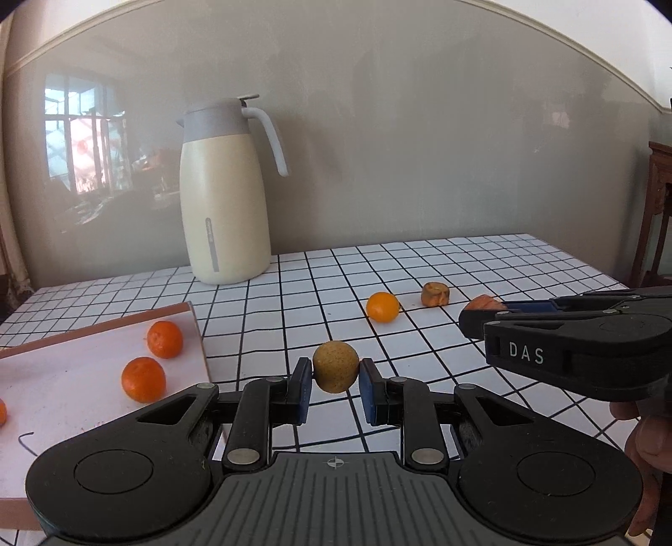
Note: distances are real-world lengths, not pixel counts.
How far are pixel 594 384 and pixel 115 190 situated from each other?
2.217ft

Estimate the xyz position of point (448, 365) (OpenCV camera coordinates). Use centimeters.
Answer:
(10.5, 7.0, 27.5)

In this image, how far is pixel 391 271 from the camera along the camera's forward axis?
0.467m

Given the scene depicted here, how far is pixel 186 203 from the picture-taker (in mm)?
398

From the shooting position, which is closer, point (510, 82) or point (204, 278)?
point (204, 278)

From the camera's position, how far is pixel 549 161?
60.0cm

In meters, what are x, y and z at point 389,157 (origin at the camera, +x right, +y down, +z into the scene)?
(0.099, -0.246, 0.545)

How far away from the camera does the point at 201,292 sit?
0.426 m

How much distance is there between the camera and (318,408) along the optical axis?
237 millimetres

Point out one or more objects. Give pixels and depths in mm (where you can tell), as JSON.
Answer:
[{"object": "small round tan-brown fruit", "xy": [336, 366], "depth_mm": 142}, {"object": "brown-rimmed tray", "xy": [192, 324], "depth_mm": 306}, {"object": "grey lid", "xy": [216, 122], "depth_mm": 358}, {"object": "brownish cut fruit", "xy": [436, 294], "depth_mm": 358}, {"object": "red-orange fruit", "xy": [482, 303]}]

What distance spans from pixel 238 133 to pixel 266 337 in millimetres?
277

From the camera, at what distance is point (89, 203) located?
1.522ft

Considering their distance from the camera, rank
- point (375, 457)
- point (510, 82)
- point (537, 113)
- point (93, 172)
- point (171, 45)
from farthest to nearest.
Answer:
point (537, 113) → point (510, 82) → point (93, 172) → point (171, 45) → point (375, 457)

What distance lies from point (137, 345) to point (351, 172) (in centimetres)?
44.8

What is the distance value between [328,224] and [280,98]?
9.91 inches

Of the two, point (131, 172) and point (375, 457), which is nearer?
point (375, 457)

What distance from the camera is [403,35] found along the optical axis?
44.1 cm

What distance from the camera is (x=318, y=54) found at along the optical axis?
441 millimetres
